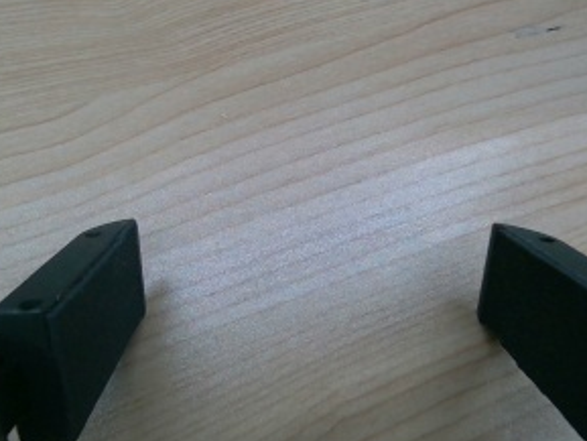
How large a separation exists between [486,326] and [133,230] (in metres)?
0.083

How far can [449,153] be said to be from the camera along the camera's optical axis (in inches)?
5.12

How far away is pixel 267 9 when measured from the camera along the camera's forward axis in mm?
156

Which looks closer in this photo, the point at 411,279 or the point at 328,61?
the point at 411,279

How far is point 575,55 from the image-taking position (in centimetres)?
15.1

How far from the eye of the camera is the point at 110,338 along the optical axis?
7.7 centimetres

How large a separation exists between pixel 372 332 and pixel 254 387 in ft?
0.100

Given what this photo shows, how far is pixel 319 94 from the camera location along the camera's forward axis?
0.138 m

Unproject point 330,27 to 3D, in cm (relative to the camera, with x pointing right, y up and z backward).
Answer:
(1.2, 6.6, -15.3)

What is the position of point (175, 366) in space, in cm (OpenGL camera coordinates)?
(-2.7, -3.4, -10.0)

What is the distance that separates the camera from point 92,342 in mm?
70

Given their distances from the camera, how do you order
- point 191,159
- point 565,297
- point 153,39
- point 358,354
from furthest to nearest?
point 153,39 → point 191,159 → point 358,354 → point 565,297

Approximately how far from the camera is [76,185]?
0.119m

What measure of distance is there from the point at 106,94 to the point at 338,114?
72mm

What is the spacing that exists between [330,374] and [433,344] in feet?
0.084

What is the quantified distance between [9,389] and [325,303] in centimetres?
6.8

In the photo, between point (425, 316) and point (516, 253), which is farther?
point (425, 316)

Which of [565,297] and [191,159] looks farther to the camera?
[191,159]

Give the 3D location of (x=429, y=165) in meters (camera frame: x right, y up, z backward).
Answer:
(0.039, 0.016, -0.128)

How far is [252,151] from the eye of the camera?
127mm

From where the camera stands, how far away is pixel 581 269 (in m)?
0.071

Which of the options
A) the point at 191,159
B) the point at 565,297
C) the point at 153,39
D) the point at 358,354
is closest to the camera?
the point at 565,297

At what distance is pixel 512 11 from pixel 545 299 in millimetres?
128
